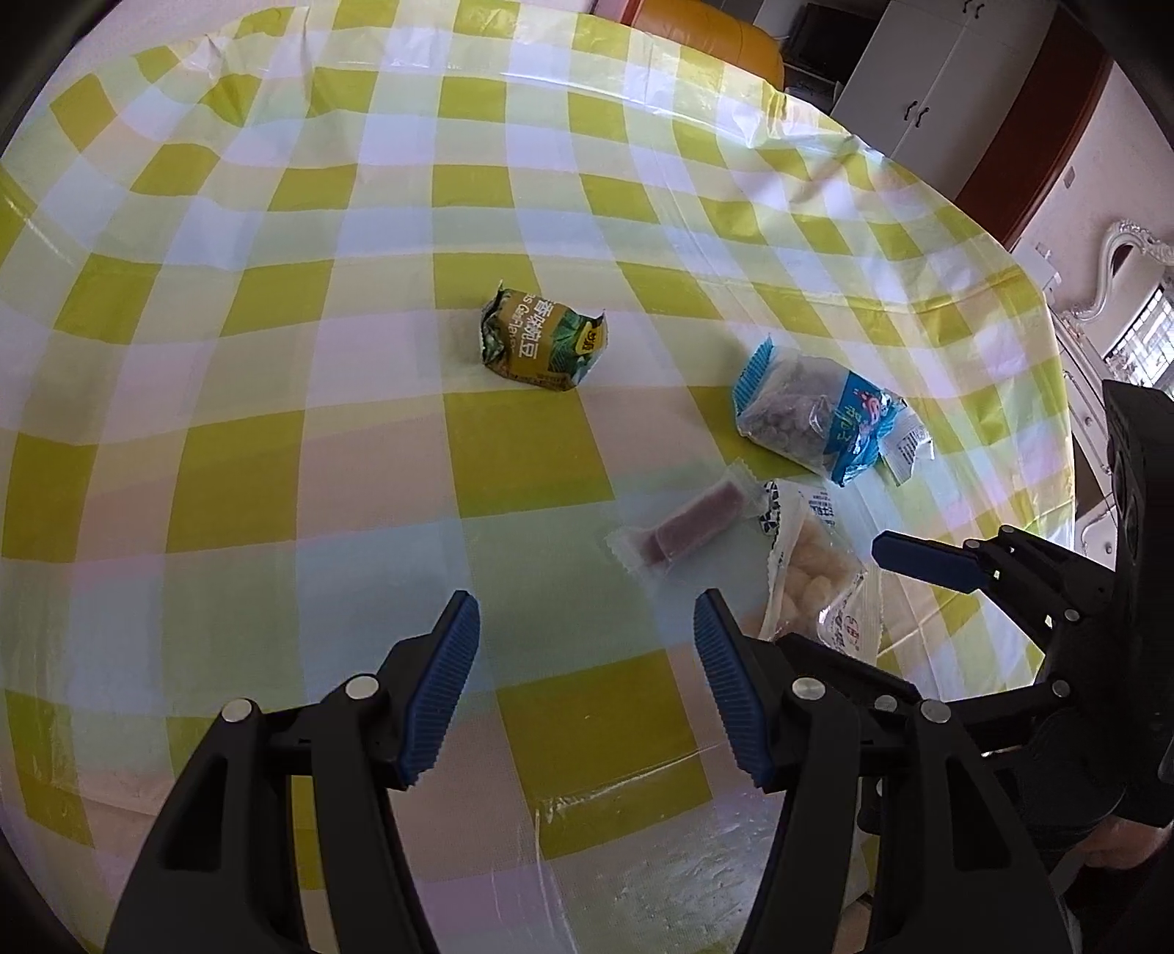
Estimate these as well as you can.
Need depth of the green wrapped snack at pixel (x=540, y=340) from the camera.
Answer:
The camera is 17.1 cm from the green wrapped snack at pixel (x=540, y=340).
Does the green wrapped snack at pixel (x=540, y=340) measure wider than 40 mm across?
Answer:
yes
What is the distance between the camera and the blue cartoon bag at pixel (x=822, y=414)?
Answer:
I'd estimate 17.6 cm.
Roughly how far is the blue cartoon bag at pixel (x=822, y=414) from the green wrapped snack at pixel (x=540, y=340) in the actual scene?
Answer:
12.3 cm
